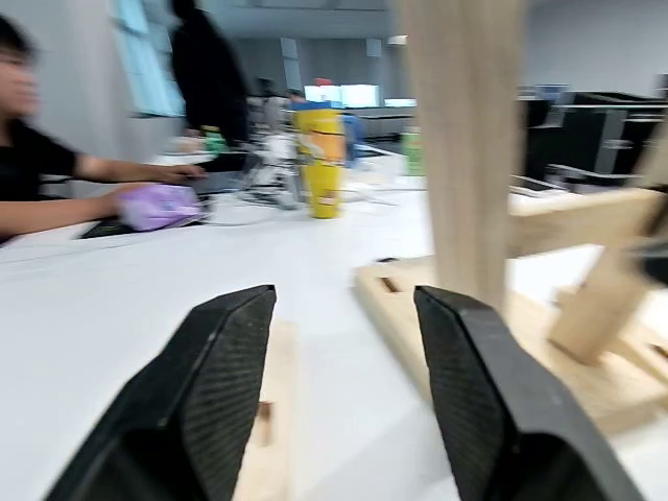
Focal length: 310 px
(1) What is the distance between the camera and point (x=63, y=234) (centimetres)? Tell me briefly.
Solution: From the lens, point (x=63, y=234) is about 63.4 cm away.
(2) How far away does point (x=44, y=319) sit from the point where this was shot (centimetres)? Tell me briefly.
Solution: In camera coordinates, point (x=44, y=319) has a depth of 34.7 cm.
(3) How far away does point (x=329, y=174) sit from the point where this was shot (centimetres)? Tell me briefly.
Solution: The distance from the camera to point (x=329, y=174) is 61.4 cm.
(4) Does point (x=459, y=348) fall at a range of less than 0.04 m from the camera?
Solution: nope
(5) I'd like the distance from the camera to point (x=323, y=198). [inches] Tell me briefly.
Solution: In camera coordinates, point (x=323, y=198) has a depth of 25.0 in.
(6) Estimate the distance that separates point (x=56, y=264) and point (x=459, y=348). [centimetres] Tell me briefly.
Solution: Between point (x=56, y=264) and point (x=459, y=348), the distance is 63.3 cm.
